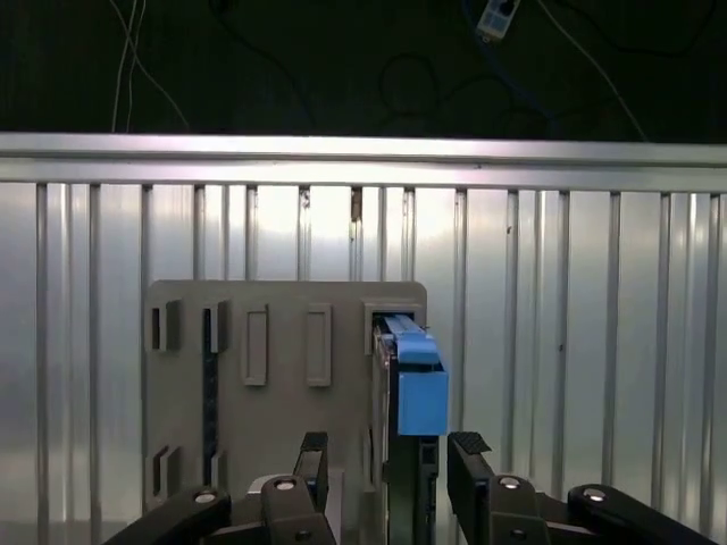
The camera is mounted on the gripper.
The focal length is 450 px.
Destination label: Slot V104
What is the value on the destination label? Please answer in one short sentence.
The destination label gives the value V104.
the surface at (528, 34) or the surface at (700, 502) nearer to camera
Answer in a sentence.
Of the surface at (528, 34) and the surface at (700, 502), the lower depth value goes to the surface at (700, 502).
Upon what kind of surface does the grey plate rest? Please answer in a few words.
A ridged, silver metal surface.
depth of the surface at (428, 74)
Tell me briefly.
The surface at (428, 74) is at a depth of 115.6 cm.
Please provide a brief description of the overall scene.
A black two-fingered gripper is positioned over a grey plate with several slots, which lies on a ridged metallic surface. An upright, narrow item with a bright blue piece at its top stands at the right side of the plate. Beyond the edge of the metal surface, the background is dark, with several cables visible.
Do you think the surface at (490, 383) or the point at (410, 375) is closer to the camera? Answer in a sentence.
Of the surface at (490, 383) and the point at (410, 375), the lower depth value goes to the point at (410, 375).
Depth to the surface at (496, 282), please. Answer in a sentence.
The camera sees the surface at (496, 282) at a depth of 34.6 cm.
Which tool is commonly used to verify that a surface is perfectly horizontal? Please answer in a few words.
A spirit level.
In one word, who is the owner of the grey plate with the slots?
Unknown.
